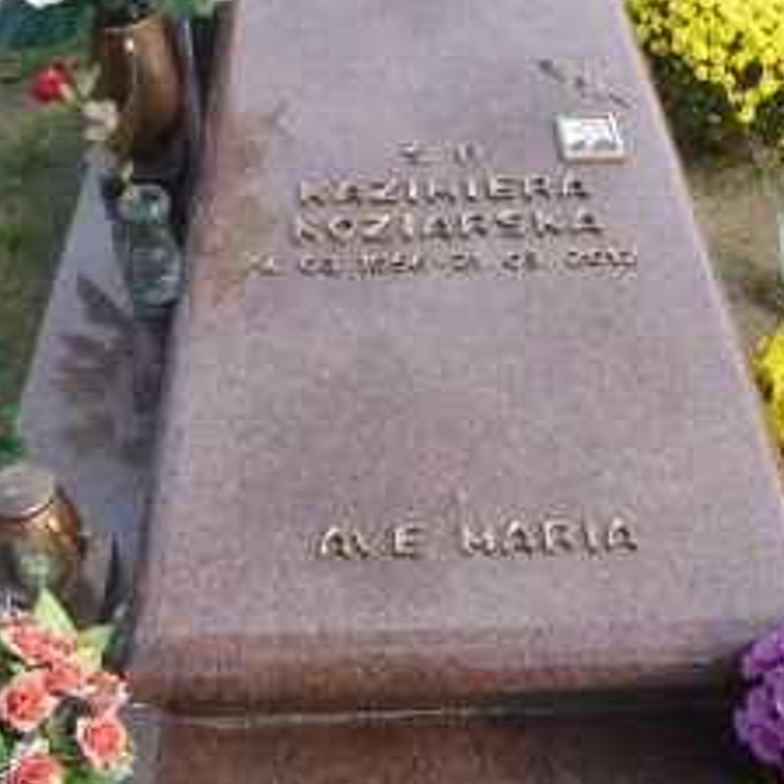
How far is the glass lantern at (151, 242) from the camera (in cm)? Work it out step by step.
Endpoints: (135, 182), (161, 317)
Physical span ~ 20.0 cm
Span in pixels = sqrt((161 - 135)**2 + (317 - 182)**2) = 137 px
Focal length ~ 1210 px
Distance = focal length * physical span / span in pixels = 1210 * 20.0 / 137 = 176.6 cm
